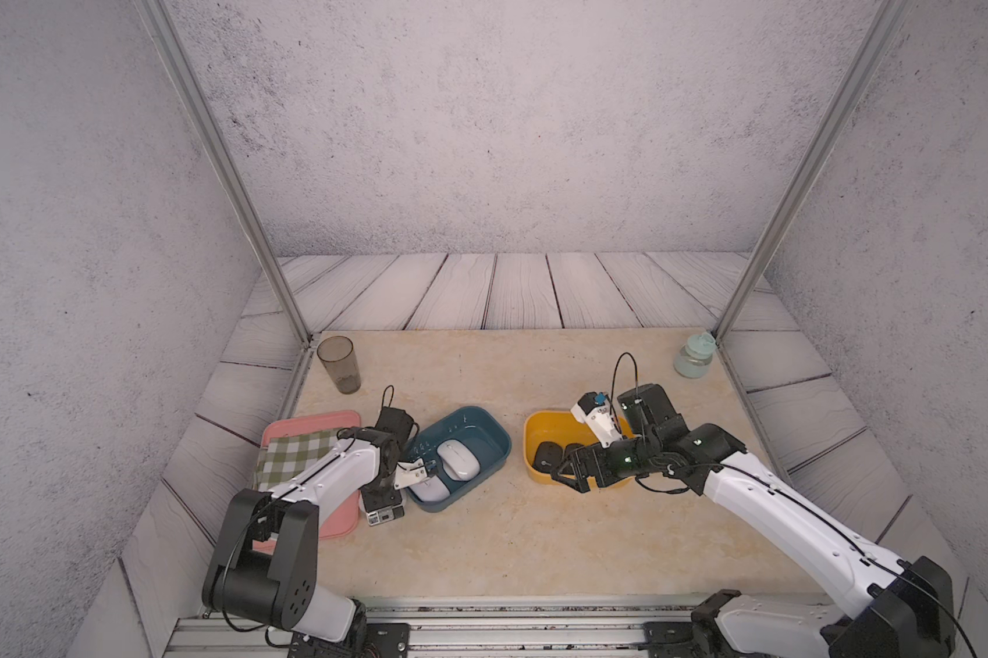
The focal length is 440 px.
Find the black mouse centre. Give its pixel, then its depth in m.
(548, 456), 0.960 m
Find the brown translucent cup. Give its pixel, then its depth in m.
(336, 353), 1.025 m
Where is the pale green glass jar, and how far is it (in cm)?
(691, 361), 109.1 cm
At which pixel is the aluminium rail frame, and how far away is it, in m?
(535, 649), 0.755 m
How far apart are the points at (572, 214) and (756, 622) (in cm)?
82.6
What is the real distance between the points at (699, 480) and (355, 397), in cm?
82.4
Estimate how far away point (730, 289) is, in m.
1.165
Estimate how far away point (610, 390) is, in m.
0.706
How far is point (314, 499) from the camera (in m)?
0.489
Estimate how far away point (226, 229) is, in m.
0.935
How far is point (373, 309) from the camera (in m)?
1.218
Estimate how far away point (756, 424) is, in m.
1.098
